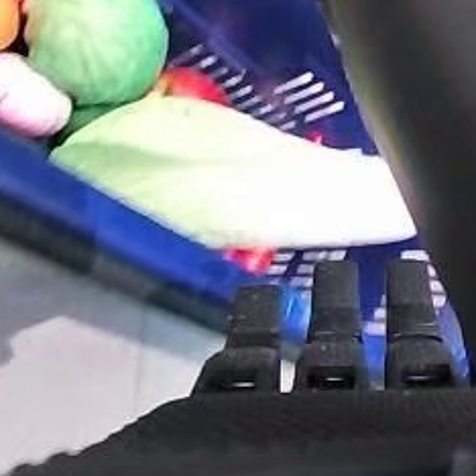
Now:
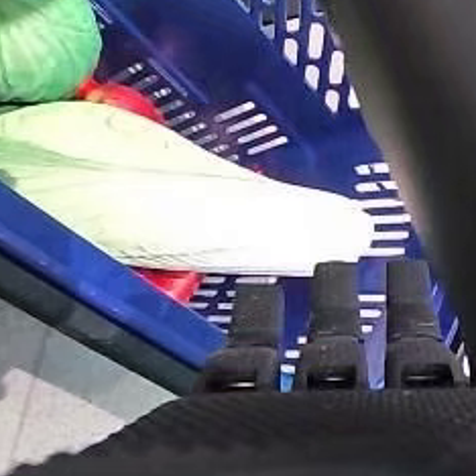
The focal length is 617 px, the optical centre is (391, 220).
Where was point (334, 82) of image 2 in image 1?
hidden
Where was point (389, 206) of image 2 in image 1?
hidden
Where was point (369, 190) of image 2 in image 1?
hidden
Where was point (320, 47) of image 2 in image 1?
hidden
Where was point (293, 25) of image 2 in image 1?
hidden
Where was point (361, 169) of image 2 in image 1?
hidden
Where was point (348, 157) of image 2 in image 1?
hidden
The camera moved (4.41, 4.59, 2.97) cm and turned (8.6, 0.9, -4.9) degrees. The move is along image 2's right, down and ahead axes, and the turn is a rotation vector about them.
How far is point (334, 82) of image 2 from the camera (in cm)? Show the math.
Same point in image 1: hidden, so can't triangulate
Depth by eye ≈ 47.0 cm
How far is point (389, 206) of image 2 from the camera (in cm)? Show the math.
Same point in image 1: hidden, so can't triangulate
Depth by eye ≈ 49.0 cm
